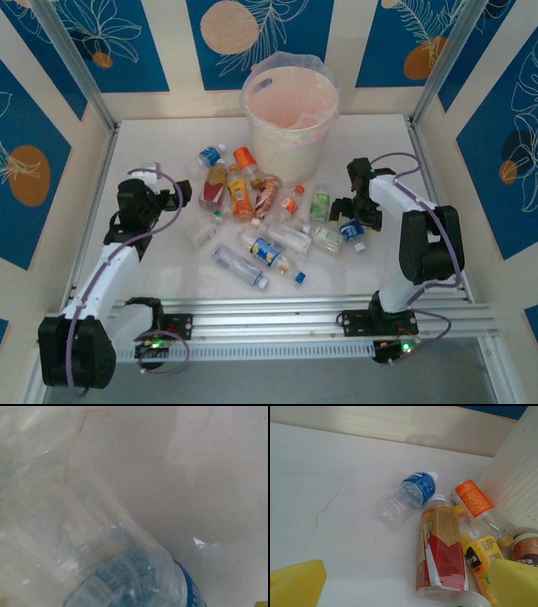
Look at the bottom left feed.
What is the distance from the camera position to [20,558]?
0.385ft

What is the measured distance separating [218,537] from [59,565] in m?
0.078

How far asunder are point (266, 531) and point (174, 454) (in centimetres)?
5.6

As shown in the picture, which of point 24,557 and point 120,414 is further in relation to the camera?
point 24,557

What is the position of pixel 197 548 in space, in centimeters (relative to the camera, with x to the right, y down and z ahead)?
(3.0, 2.0, 11.6)

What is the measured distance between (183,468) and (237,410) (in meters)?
0.029

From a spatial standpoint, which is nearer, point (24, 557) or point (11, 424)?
point (11, 424)

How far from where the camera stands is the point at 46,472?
0.104 m

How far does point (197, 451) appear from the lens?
0.100m

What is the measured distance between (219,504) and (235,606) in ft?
0.199

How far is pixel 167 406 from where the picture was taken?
3.71 inches

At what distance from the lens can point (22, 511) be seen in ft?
0.363

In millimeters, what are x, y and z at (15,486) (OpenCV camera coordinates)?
(-52, -9, 106)

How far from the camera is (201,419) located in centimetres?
9.6

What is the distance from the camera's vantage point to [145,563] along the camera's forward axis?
11.5 cm

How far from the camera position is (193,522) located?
0.365ft

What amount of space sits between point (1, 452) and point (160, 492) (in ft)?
0.225

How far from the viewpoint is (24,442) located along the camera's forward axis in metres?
0.099

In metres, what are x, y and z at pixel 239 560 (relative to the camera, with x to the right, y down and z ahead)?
(0.051, 0.026, 0.118)
